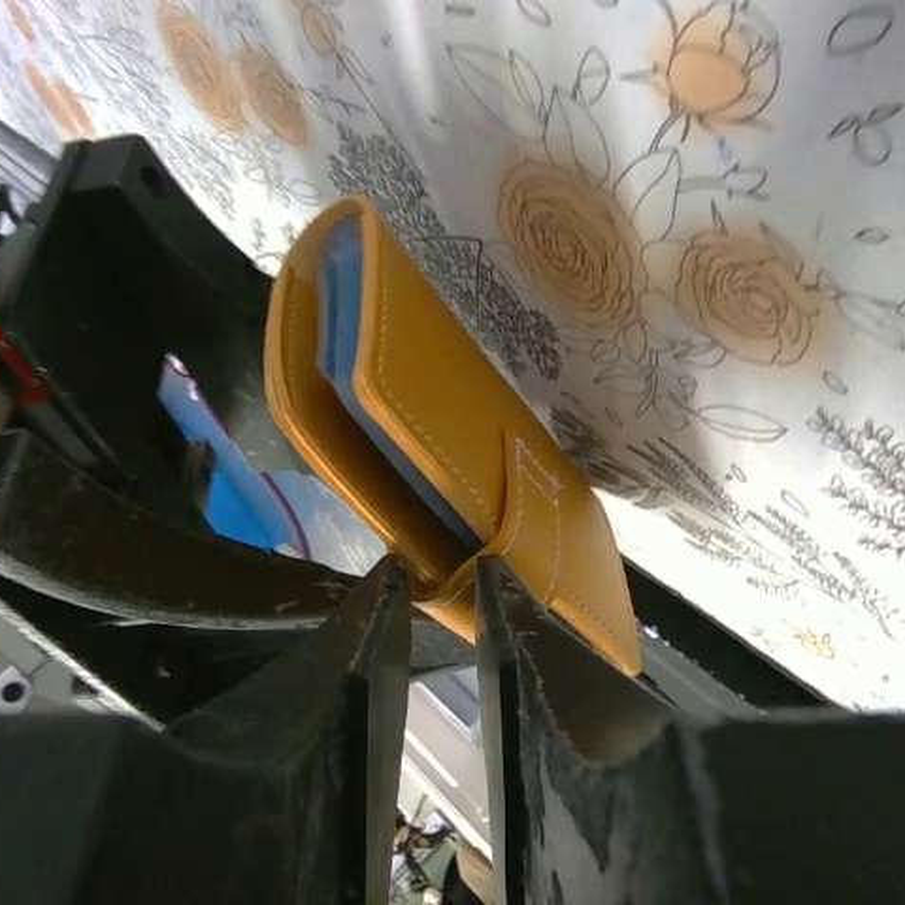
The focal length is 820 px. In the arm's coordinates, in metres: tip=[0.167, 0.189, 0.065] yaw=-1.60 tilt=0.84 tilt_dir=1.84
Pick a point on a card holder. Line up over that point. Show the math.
Card holder: pixel (413, 432)
Spot straight below the gripper: (464, 542)
Error right in the image ≈ -0.014 m
Error up in the image ≈ 0.023 m
Image right, in the arm's axes = (cos(yaw), sin(yaw)) = (cos(-1.60), sin(-1.60)) = (-0.029, -1.000)
Image up, in the arm's axes = (-sin(yaw), cos(yaw)) = (1.000, -0.029)
Move = error right * image right + error up * image up = -0.014 * (-0.029, -1.000) + 0.023 * (1.000, -0.029) = (0.023, 0.013) m
Goal = tip + move = (0.167, 0.189) + (0.023, 0.013) = (0.190, 0.202) m
Distance to move = sqrt(0.023^2 + 0.013^2) = 0.026 m
Lined up before the move (within 0.02 m)? 0.026 >= 0.02, so no
